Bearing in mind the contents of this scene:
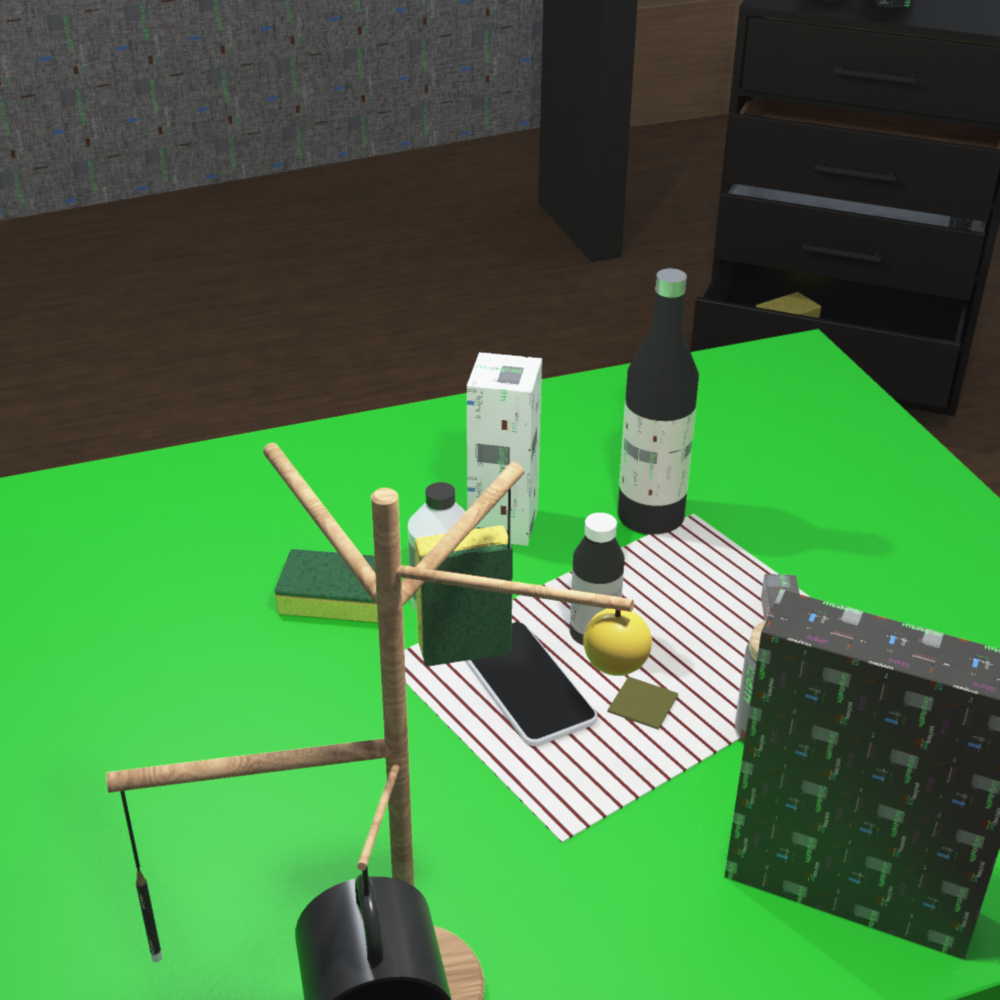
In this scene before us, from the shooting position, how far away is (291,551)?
1.54 meters

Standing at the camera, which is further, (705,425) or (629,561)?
(705,425)

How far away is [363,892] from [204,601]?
0.69 metres

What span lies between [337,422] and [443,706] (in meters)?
0.52

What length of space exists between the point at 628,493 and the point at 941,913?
59.8 centimetres

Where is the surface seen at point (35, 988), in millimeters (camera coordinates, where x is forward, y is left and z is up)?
(1144, 365, -384)

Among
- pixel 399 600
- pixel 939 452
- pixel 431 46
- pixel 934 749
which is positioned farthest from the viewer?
pixel 431 46

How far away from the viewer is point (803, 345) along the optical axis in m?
1.96

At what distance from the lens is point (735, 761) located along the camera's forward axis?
134.6 cm

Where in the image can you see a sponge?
(465, 610)

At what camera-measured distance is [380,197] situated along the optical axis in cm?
384.4

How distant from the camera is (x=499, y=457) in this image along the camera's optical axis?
5.056 ft

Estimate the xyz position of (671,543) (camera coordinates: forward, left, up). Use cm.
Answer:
(160.6, -18.9, -4.8)

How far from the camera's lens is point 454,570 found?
988 mm

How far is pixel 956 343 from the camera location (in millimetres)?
2639

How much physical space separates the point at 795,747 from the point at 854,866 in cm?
12.5

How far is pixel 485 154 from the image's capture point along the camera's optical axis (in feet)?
13.38

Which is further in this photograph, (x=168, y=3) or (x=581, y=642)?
(x=168, y=3)
